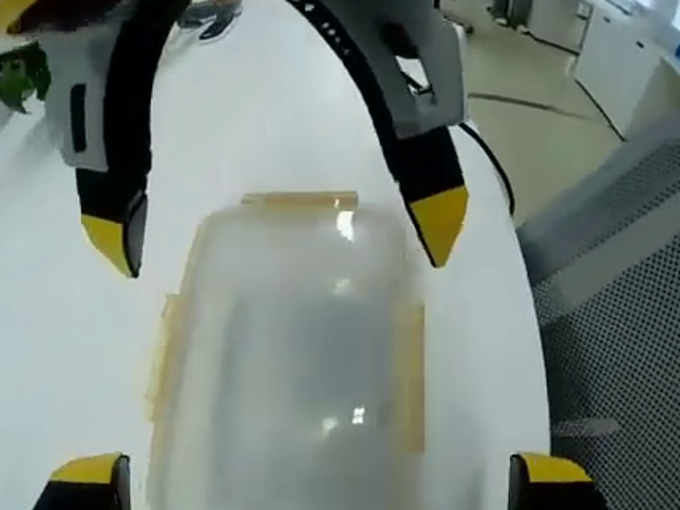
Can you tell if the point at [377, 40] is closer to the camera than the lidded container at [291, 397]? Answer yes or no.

yes

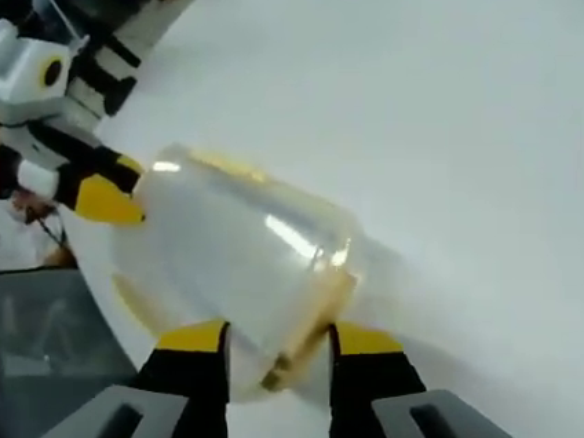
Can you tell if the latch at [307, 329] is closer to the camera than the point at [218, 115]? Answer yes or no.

yes

